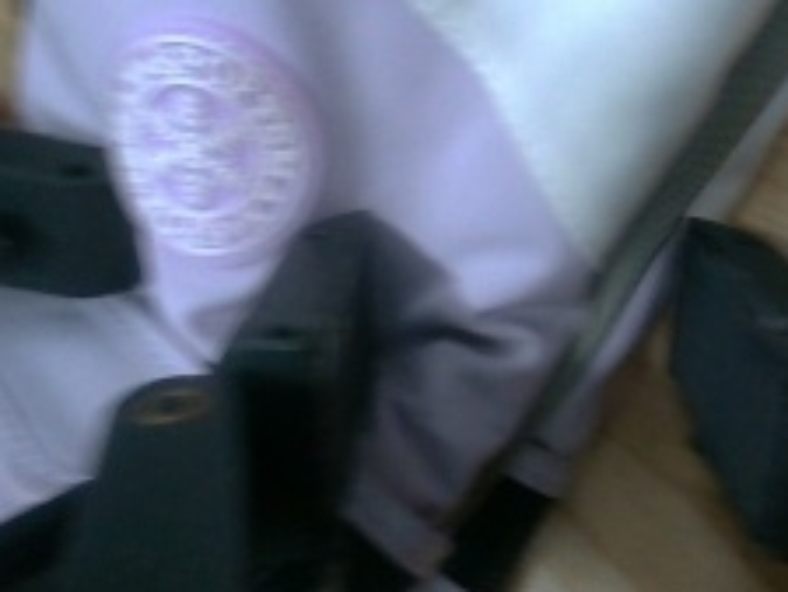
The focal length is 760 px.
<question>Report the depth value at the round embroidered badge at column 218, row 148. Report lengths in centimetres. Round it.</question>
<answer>I'd say 9 centimetres.</answer>
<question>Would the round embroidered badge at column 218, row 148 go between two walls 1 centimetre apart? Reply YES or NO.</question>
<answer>NO</answer>
